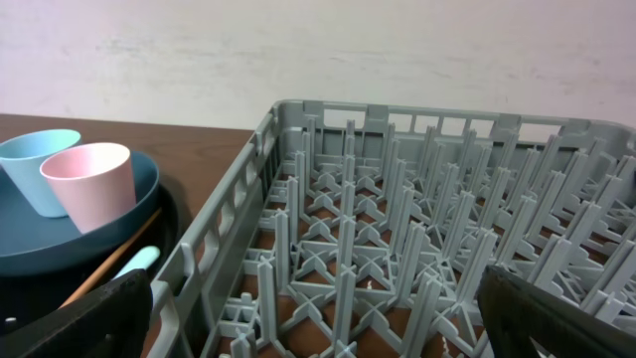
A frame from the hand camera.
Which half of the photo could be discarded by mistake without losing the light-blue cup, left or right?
right
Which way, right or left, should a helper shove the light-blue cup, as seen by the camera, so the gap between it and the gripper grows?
left
